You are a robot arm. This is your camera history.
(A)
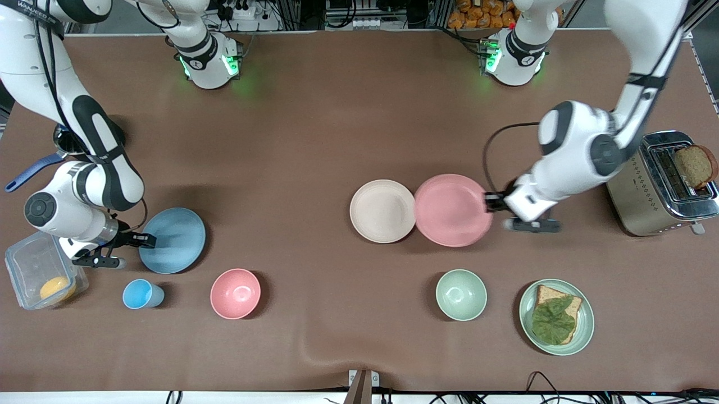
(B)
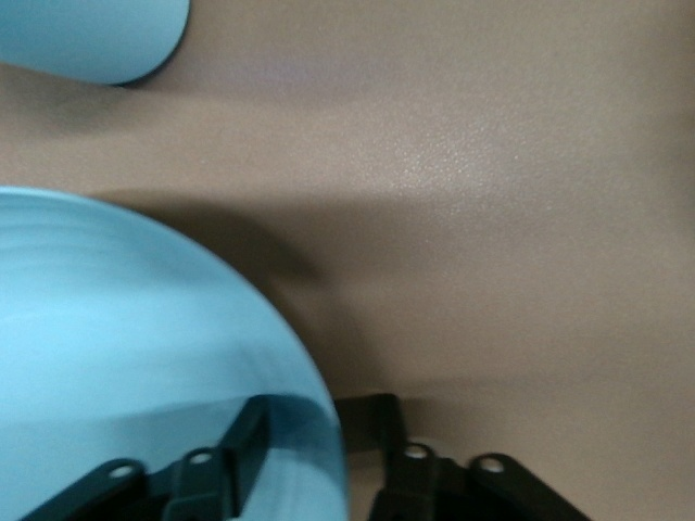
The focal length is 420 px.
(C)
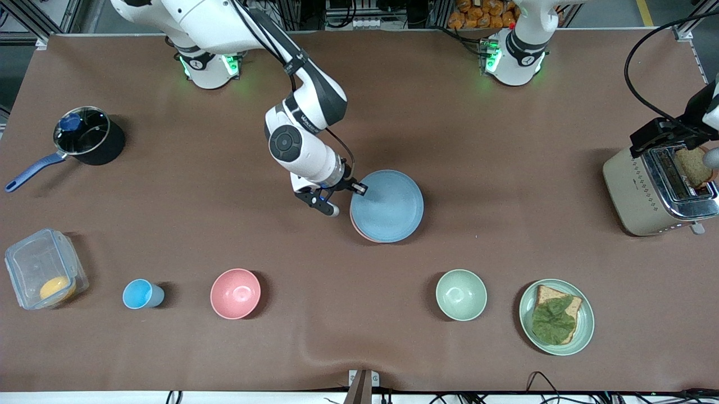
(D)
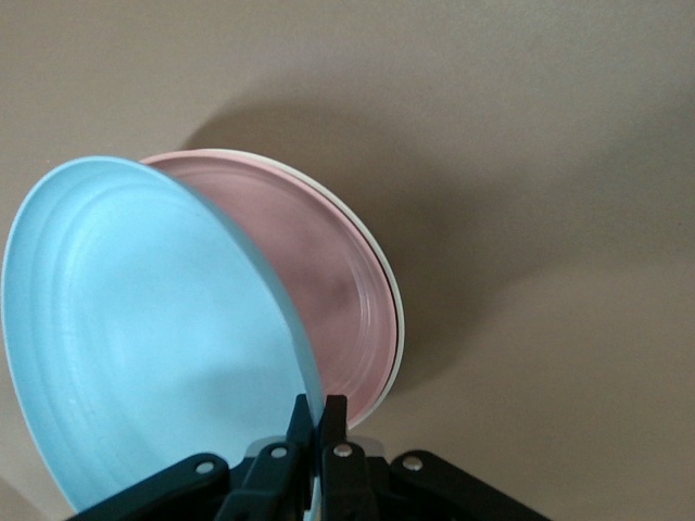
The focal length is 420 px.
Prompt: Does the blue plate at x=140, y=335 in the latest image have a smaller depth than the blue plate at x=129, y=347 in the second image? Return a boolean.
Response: False

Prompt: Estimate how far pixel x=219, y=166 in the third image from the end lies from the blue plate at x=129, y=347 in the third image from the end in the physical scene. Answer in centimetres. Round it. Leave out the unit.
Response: 7

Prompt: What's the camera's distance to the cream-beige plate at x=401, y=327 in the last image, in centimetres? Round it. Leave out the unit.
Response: 22

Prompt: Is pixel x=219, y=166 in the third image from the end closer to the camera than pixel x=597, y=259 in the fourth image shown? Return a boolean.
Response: True

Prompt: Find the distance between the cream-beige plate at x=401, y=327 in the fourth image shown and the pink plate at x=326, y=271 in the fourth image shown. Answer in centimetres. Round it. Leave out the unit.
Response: 5

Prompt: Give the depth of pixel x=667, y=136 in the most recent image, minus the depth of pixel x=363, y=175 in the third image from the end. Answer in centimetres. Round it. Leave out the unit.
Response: 4

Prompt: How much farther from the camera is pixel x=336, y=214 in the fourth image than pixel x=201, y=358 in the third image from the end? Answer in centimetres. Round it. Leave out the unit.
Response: 7

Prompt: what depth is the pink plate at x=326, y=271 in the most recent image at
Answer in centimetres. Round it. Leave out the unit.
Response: 23

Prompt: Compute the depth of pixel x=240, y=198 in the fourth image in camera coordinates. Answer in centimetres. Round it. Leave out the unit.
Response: 23

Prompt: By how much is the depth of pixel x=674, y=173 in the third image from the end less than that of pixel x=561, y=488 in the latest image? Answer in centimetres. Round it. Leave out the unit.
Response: 13

